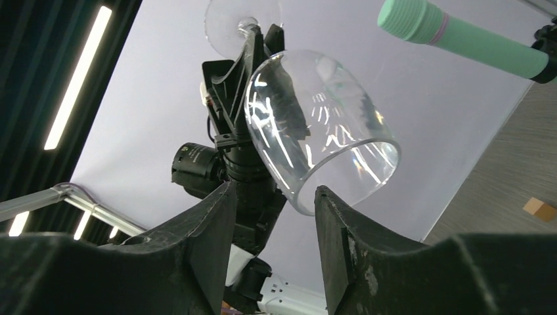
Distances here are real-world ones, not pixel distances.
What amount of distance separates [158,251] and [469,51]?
0.392 meters

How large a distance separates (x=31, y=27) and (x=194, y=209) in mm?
2138

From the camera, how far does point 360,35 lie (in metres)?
0.710

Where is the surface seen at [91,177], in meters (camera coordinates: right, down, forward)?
(-0.545, 0.056, 0.813)

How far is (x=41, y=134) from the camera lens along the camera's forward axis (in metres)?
1.965

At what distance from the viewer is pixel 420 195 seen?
0.767 m

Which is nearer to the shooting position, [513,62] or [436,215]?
[513,62]

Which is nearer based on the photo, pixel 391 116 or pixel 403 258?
pixel 403 258

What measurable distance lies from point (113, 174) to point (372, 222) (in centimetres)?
87.6

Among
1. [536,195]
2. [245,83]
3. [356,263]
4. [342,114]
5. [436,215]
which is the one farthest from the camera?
[436,215]

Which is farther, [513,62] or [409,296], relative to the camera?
[513,62]

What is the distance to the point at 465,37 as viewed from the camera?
0.318m

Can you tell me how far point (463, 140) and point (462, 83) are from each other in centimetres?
14.4

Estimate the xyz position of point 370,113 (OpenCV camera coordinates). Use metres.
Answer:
(0.043, -0.021, 0.133)

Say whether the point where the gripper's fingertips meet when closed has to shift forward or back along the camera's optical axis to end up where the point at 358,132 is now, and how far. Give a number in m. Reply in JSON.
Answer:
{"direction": "back", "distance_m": 0.024}

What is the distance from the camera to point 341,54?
2.363ft

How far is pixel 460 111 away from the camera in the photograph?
0.726 metres

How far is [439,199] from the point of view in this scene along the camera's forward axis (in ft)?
2.425

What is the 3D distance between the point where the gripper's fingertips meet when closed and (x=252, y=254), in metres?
0.281

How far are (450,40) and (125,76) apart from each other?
2.465 ft

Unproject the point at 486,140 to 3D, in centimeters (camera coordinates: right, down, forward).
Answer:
(50.2, -4.4, 68.5)

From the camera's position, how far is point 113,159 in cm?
79.8

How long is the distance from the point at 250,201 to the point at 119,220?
2.217 ft

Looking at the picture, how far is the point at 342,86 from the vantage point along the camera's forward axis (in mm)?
142

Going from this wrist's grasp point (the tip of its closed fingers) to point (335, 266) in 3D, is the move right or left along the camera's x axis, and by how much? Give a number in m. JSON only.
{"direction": "right", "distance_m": 0.022}

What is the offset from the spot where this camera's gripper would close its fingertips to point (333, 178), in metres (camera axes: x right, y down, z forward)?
(0.030, -0.006, -0.004)

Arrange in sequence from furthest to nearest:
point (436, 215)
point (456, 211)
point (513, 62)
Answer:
point (436, 215)
point (456, 211)
point (513, 62)
